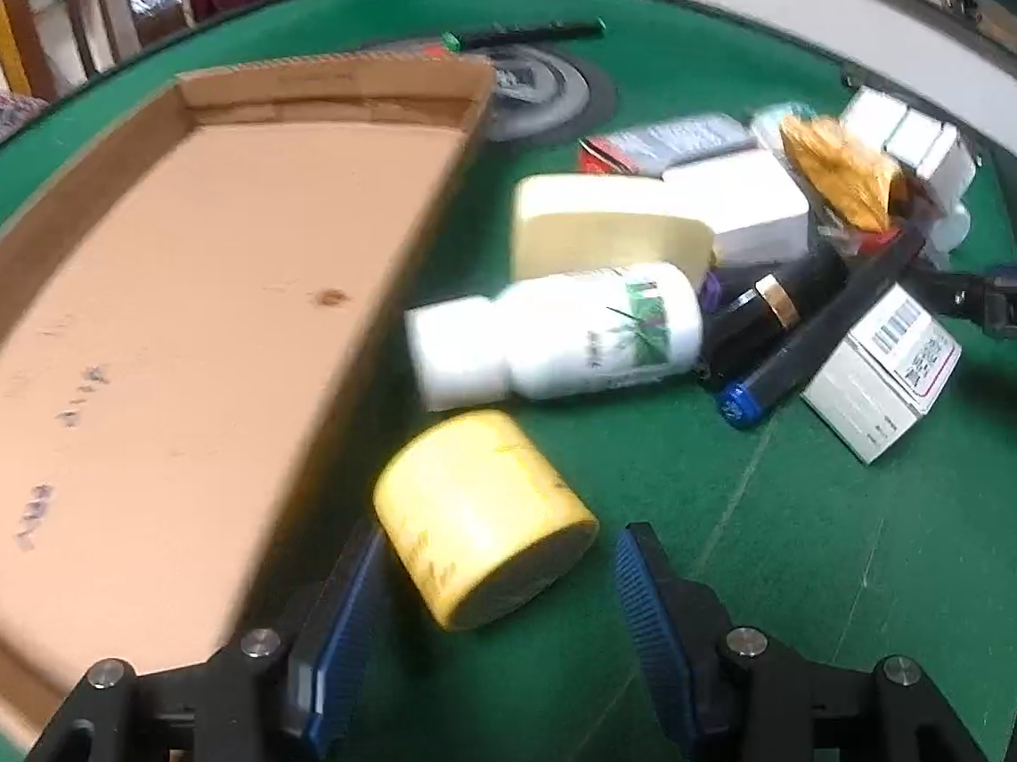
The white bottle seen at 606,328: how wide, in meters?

Approximately 0.033 meters

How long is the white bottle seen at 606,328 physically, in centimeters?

Approximately 8.0 centimeters

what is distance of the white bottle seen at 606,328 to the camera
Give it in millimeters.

Approximately 141 millimeters

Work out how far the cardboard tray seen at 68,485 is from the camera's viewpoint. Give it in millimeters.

Approximately 129 millimeters

